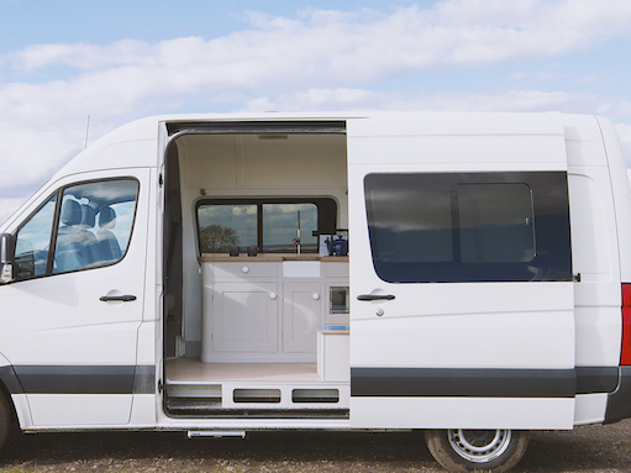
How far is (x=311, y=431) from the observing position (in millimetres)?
6930

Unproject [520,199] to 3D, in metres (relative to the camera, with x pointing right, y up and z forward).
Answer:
(1.48, 0.27, 5.42)

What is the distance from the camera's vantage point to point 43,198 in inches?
212

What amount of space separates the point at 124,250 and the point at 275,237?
2803 millimetres

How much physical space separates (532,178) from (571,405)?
164 centimetres

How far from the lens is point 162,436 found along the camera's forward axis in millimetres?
6554

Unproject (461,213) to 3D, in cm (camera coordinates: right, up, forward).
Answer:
(105, 17, 539)

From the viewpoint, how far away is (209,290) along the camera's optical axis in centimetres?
741

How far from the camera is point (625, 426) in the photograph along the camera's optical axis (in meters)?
7.59

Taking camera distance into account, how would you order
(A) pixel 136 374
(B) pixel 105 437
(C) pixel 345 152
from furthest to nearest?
(C) pixel 345 152
(B) pixel 105 437
(A) pixel 136 374

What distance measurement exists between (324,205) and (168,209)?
5.94 feet

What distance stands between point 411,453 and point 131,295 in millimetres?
2714

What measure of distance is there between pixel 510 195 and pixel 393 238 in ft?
3.01

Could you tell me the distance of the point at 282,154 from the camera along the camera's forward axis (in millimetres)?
7681

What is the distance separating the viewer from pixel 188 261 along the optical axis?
7.90 meters

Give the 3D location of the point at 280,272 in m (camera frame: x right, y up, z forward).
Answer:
(-0.36, -0.37, 7.45)

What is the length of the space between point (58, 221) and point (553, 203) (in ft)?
12.0

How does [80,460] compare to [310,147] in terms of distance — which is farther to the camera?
[310,147]

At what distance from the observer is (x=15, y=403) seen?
5231 millimetres

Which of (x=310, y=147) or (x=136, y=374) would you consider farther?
(x=310, y=147)

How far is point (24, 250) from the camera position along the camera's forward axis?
17.6ft

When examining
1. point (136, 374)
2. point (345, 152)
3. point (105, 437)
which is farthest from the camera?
point (345, 152)

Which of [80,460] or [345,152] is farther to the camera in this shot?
[345,152]
